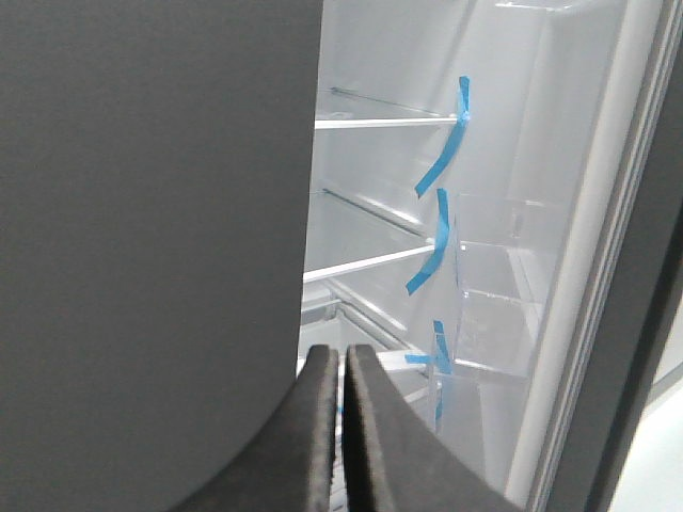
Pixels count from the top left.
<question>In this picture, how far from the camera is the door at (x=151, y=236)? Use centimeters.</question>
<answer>32.8 centimeters.</answer>
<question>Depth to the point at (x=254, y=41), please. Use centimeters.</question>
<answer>31.3 centimeters.</answer>
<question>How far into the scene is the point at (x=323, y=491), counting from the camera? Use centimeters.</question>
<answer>6.4 centimeters.</answer>
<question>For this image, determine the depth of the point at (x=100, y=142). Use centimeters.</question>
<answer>28.5 centimeters.</answer>
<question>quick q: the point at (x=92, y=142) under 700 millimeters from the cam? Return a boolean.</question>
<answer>True</answer>
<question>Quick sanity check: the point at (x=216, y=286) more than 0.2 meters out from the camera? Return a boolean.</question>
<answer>True</answer>
